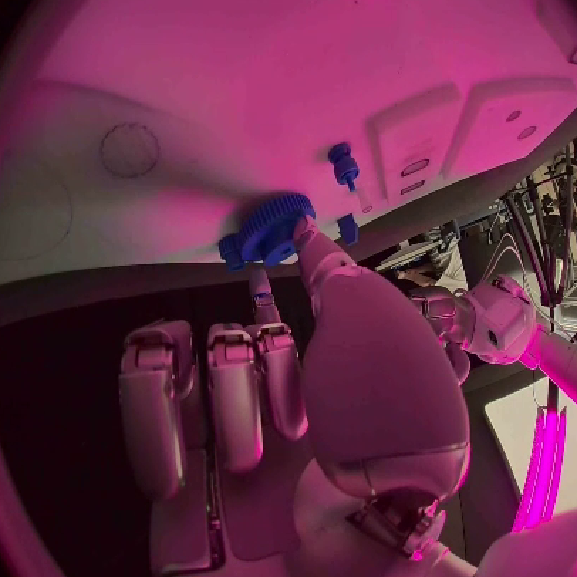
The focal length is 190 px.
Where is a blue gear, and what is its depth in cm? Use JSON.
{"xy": [266, 235], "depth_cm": 12.7}
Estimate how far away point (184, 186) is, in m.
0.074
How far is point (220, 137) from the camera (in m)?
0.060
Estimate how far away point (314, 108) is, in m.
0.064
